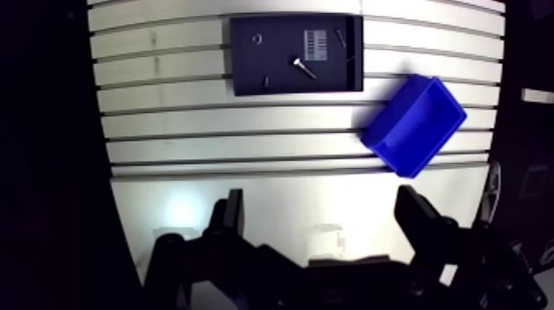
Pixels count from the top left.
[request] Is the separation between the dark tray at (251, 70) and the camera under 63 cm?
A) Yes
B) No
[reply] A) Yes
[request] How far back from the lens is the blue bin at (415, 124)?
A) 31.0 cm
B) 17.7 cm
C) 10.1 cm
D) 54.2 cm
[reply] D) 54.2 cm
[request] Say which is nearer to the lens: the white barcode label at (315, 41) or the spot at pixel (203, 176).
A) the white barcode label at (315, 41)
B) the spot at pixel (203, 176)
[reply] A) the white barcode label at (315, 41)
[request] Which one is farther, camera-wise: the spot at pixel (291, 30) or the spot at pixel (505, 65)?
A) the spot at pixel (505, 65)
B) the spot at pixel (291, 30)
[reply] A) the spot at pixel (505, 65)
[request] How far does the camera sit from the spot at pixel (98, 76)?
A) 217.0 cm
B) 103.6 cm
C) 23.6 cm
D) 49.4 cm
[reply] D) 49.4 cm
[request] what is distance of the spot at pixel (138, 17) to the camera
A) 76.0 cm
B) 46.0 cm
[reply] B) 46.0 cm
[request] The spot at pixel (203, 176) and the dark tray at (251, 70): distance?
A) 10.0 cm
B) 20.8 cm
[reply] B) 20.8 cm
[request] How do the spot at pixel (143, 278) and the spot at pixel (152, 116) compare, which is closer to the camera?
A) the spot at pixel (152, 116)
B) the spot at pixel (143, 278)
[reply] A) the spot at pixel (152, 116)
